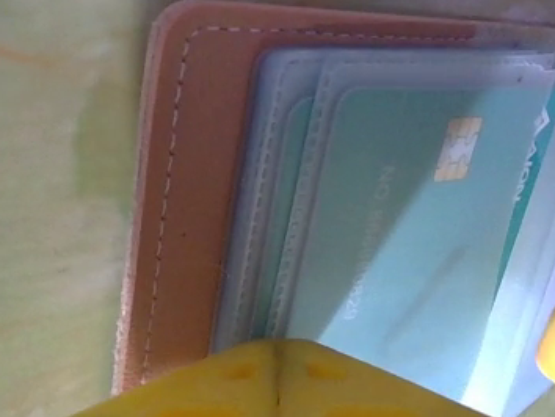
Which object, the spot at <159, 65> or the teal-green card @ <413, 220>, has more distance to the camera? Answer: the teal-green card @ <413, 220>
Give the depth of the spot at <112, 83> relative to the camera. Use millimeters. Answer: 71 mm
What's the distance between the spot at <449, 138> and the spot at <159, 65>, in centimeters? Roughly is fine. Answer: 5 cm
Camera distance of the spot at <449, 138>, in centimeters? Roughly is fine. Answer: 10 cm
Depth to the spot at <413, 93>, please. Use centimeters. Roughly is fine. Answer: 9 cm
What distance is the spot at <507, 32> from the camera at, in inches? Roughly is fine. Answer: 5 in
